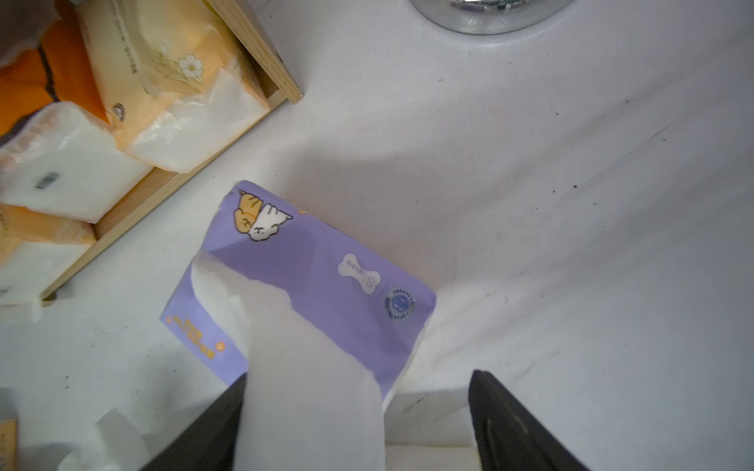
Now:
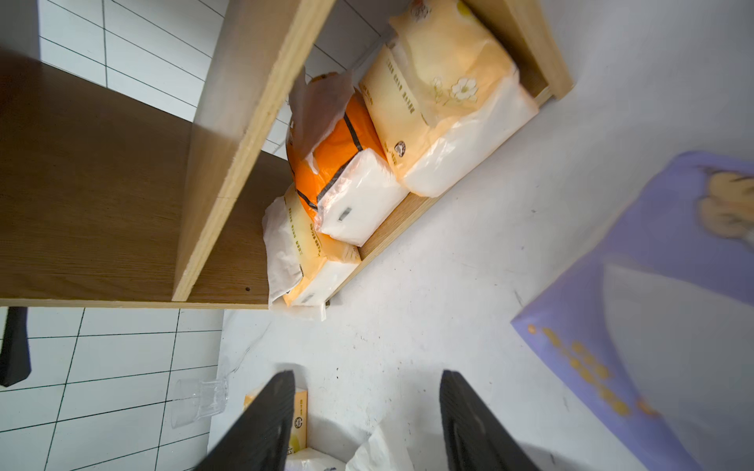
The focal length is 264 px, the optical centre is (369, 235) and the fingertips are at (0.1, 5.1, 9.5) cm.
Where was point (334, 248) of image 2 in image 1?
[39, 225]
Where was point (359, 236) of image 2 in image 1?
[88, 211]
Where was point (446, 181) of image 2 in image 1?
[191, 158]
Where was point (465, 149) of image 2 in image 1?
[198, 130]
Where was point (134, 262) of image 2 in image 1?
out of view
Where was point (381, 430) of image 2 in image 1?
[98, 429]
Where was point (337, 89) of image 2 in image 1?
[29, 3]
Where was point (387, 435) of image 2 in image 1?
[106, 432]
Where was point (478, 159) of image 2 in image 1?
[223, 142]
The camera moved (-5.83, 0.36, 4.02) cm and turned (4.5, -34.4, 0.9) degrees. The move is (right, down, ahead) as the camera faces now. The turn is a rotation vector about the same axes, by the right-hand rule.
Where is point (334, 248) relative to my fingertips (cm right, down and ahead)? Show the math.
Match in image 1: (39, 225)
Lens distortion: small
Without the rotation = (39, 225) rotated by (-4.5, 34.4, -0.9) degrees = (289, 249)
Parallax in x = 289 - 334 = -45 px
Pixels from centre = 289 - 369 = -80 px
Depth = (focal length × move right - pixels from centre × move ahead) / parallax = (264 × (-5.83) - (-80) × 4.02) / (-45) = (-1539.12 - (-321.6)) / (-45) = -1217.52 / (-45) = 27.1 cm
Right of the camera ≈ -3.5 cm
Down from the camera ≈ 1.2 cm
From the fingertips = (right, down, depth) - fingertips = (-3.5, 1.2, 27.1) - (0.1, 5.1, 9.5) = (-3.6, -3.9, 17.6) cm
Between the fingers? no
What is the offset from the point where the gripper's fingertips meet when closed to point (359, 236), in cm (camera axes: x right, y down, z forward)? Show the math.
Match in image 1: (88, 211)
Lens distortion: small
Without the rotation = (88, 211) rotated by (-4.5, 34.4, -0.9) degrees = (311, 238)
Parallax in x = 311 - 359 = -48 px
Pixels from centre = 311 - 369 = -58 px
Depth = (focal length × move right - pixels from centre × move ahead) / parallax = (264 × (-5.83) - (-58) × 4.02) / (-48) = (-1539.12 - (-233.16)) / (-48) = -1305.96 / (-48) = 27.2 cm
Right of the camera = (x - centre x) × depth / focal length = (359 - 369) × 27.2 / 264 = -1.0 cm
Down from the camera = (y - centre y) × depth / focal length = (236 - 235) × 27.2 / 264 = 0.1 cm
From the fingertips = (right, down, depth) - fingertips = (-1.0, 0.1, 27.2) - (0.1, 5.1, 9.5) = (-1.1, -5.0, 17.7) cm
Between the fingers? no
